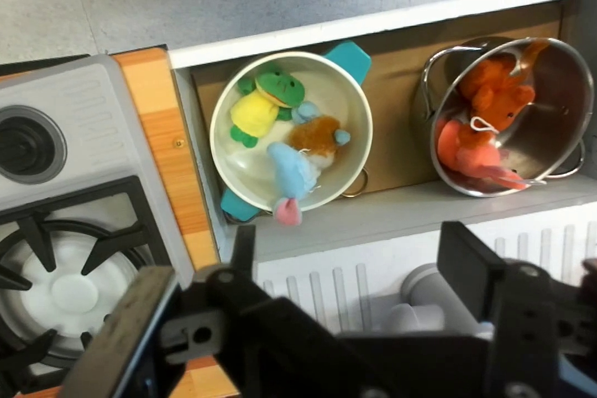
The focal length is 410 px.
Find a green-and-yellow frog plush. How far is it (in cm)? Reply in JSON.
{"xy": [275, 92], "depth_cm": 32.9}
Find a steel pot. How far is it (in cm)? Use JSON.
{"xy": [540, 140], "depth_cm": 35.5}
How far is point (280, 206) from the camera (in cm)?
32.3
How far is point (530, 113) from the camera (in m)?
0.36
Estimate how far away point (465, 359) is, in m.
0.08
